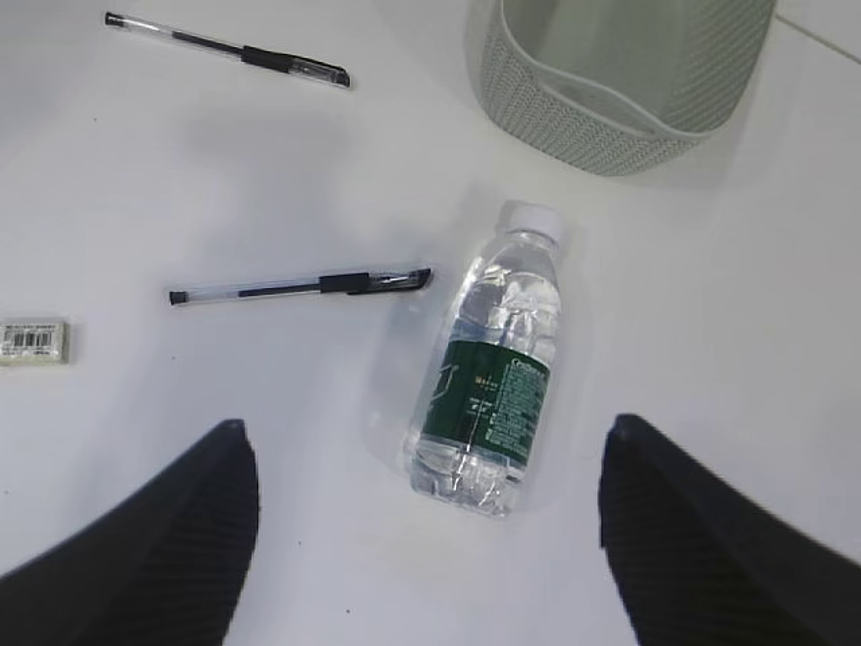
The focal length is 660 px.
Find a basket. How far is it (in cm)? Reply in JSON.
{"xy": [616, 67], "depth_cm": 47.8}
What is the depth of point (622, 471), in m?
0.108
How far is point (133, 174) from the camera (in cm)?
39.0
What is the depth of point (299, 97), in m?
0.424
